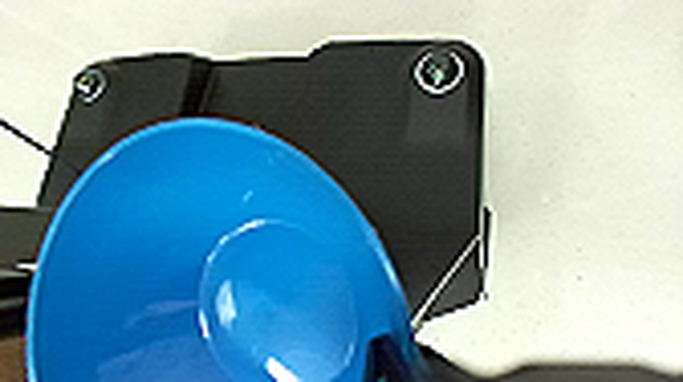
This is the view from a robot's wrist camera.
Comparing point x=412, y=79 with the blue bowl near x=225, y=274, the object at greater depth is point x=412, y=79.
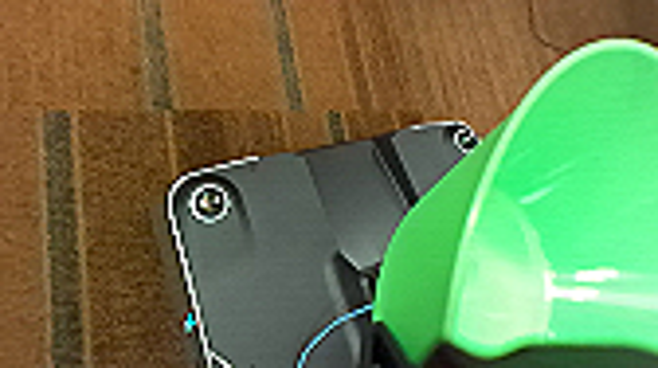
Comparing point x=432, y=272 with point x=135, y=205, the object at greater depth is point x=135, y=205.
